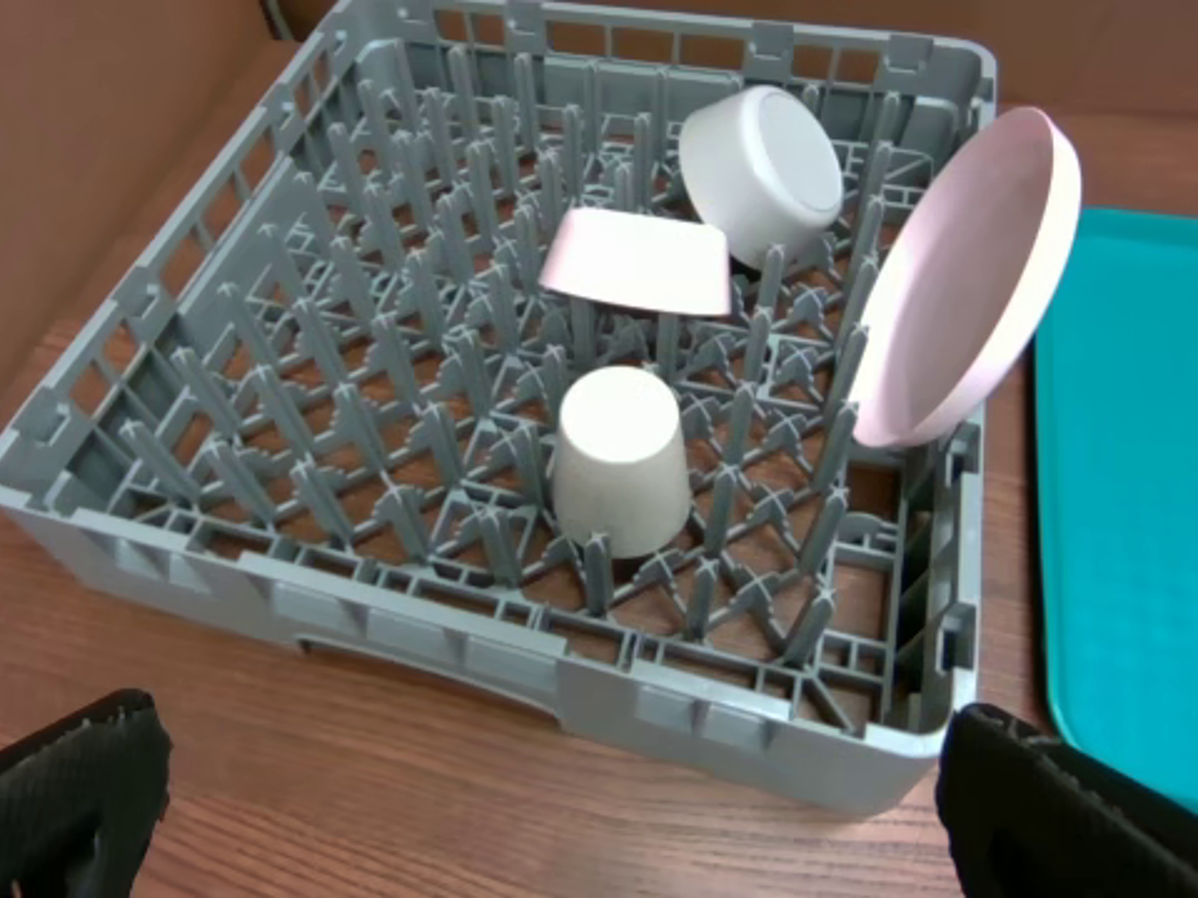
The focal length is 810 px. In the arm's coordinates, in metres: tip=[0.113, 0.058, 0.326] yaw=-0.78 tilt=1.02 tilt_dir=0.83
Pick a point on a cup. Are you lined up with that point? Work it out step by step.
Cup: at (622, 495)
Going straight down, the gripper lands: below the image
Gap right in the image ≈ 0.019 m
Gap up in the image ≈ 0.172 m
Image right, in the arm's axes = (cos(yaw), sin(yaw)) = (cos(-0.78), sin(-0.78)) = (0.711, -0.703)
Image up, in the arm's axes = (-sin(yaw), cos(yaw)) = (0.703, 0.711)
Move = gap right × image right + gap up × image up = 0.019 × (0.711, -0.703) + 0.172 × (0.703, 0.711) = (0.134, 0.109) m
Target = tip + move = (0.113, 0.058) + (0.134, 0.109) = (0.247, 0.167) m
Distance to move = √(0.134² + 0.109²) = 0.173 m
Lined up (within 0.02 m)? 0.173 ≥ 0.02, so no
